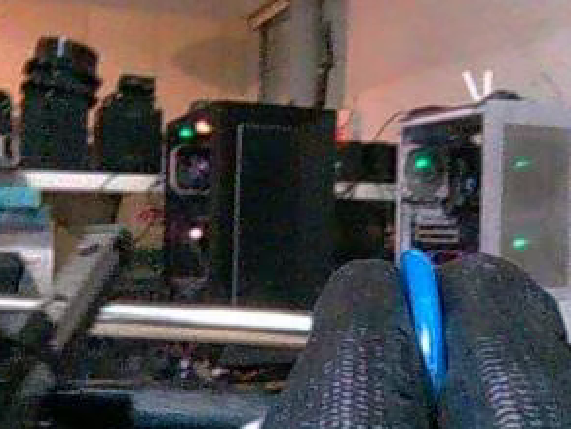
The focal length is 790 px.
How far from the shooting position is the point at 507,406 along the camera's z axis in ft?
0.204

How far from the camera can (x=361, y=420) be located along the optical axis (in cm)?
6.1

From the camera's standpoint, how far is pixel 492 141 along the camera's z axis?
1.244 meters

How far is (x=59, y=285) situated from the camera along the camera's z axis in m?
0.191

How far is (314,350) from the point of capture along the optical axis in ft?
0.246

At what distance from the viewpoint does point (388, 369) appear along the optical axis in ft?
0.220

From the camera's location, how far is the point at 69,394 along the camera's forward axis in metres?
0.172

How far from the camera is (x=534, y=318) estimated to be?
76mm

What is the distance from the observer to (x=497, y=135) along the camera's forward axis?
1.247 metres
